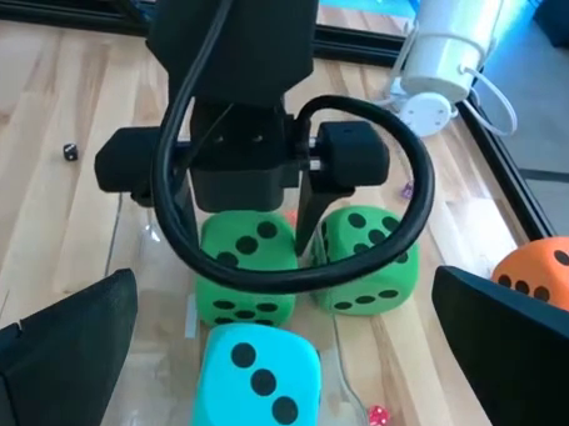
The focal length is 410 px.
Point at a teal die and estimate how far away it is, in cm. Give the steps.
Position in the image: (258, 394)
Edge pixels: (199, 386), (320, 386)
Size in the image = 320 - 199 = 121 px
True size ≈ 7.9 cm
Depth = focal length × true size / size in the image = 410 × 7.9 / 121 = 26.8 cm
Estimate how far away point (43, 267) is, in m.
0.369
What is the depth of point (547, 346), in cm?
7.1
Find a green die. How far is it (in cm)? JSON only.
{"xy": [248, 236], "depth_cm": 32.5}
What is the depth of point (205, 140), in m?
0.212
